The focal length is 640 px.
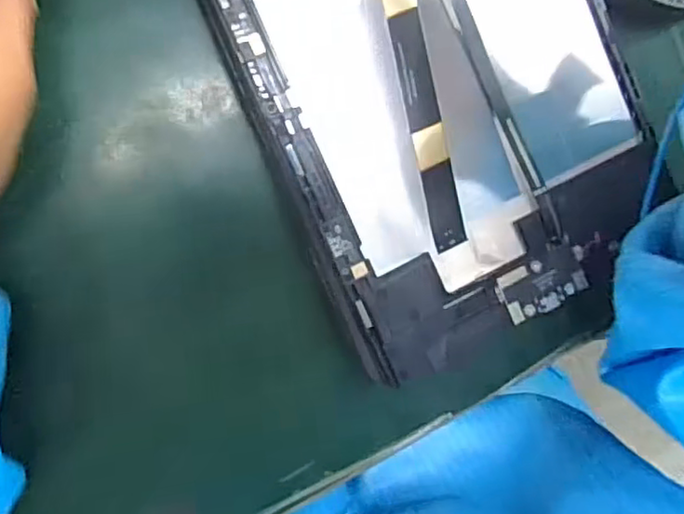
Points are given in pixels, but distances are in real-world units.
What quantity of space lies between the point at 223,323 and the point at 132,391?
45 mm

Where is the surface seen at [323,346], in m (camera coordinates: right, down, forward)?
(-0.009, 0.036, 0.273)

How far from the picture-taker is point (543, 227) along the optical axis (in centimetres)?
26.6

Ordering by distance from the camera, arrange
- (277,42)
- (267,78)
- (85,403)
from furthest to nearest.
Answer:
1. (277,42)
2. (85,403)
3. (267,78)

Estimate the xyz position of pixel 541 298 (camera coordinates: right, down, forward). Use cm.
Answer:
(7.9, 1.5, 27.0)

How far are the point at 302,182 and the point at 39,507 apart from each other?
0.161m

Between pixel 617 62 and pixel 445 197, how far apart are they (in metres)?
0.094

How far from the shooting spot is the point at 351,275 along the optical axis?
25.1cm

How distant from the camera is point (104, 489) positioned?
26.3 centimetres

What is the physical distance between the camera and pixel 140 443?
10.46 inches

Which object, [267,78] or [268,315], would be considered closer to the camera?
[267,78]

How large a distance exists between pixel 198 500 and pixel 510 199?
17.6cm

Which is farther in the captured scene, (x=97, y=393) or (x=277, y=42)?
(x=277, y=42)

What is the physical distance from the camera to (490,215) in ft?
0.863

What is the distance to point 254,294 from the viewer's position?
0.893ft

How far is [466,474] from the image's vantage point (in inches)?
13.55

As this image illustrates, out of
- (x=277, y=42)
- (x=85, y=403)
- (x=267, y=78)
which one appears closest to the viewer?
(x=267, y=78)

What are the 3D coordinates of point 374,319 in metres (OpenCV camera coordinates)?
(0.011, 0.023, 0.254)

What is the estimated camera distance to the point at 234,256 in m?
0.270

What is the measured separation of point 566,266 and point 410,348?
73 mm

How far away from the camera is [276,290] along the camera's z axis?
0.272m

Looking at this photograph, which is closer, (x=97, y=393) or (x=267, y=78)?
(x=267, y=78)

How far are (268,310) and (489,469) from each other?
0.149 meters
